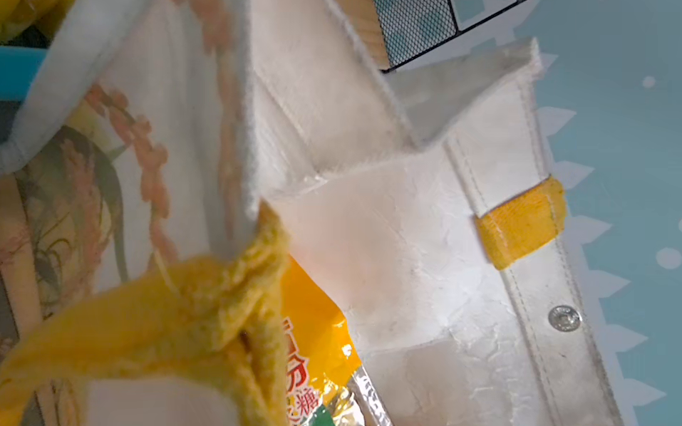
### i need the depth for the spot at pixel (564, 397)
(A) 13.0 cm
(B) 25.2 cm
B

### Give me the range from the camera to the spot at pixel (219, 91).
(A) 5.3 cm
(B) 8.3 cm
B

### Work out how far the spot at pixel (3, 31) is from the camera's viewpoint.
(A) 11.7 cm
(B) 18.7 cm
B

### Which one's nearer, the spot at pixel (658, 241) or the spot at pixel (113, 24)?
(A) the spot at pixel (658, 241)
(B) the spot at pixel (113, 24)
B

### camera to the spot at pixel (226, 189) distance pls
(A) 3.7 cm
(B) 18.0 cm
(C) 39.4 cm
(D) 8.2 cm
D

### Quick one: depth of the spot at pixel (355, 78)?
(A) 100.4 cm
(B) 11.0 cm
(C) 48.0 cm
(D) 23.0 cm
B

